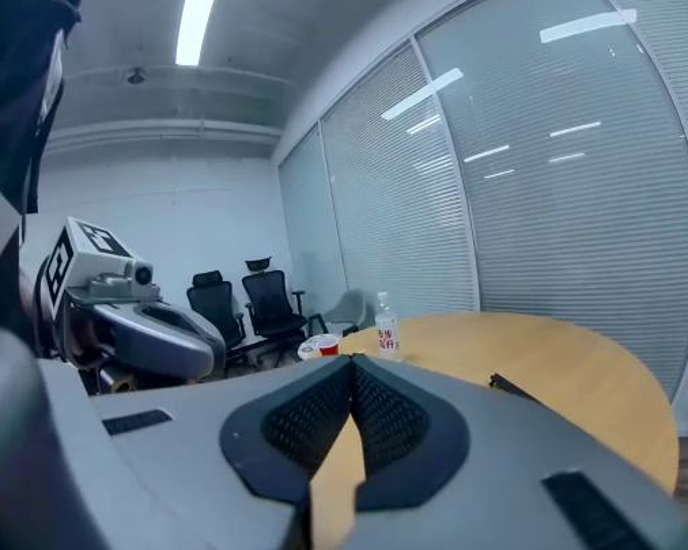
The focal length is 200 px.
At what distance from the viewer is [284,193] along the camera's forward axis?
2589 millimetres

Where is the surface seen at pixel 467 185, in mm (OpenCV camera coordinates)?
(614, -442, 863)

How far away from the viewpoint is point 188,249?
2.214 meters

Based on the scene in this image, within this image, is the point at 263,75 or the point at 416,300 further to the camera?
the point at 263,75

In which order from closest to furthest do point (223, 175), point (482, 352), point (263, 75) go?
1. point (482, 352)
2. point (263, 75)
3. point (223, 175)

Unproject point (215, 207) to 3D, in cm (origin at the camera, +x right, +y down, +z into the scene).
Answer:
(-168.3, -85.3, 234.9)

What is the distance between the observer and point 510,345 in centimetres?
51.8

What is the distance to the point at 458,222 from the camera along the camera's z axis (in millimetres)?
948

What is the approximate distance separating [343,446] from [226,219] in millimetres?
2798

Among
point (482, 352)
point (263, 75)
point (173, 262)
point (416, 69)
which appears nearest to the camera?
point (482, 352)

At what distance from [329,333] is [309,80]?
8.446ft

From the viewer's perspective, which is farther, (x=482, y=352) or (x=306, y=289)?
(x=306, y=289)

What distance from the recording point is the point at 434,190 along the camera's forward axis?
1010mm

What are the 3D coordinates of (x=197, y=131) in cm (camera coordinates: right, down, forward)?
(-170.2, -159.5, 173.7)

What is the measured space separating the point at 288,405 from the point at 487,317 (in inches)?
36.85

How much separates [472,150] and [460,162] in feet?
0.288

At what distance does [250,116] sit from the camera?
7.344 feet

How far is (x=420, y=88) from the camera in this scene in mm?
864

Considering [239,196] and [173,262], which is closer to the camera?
[173,262]

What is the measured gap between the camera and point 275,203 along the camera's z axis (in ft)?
8.998

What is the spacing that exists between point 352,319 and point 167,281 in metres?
2.283

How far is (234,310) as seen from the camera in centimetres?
253.0

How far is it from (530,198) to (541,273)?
0.333 metres
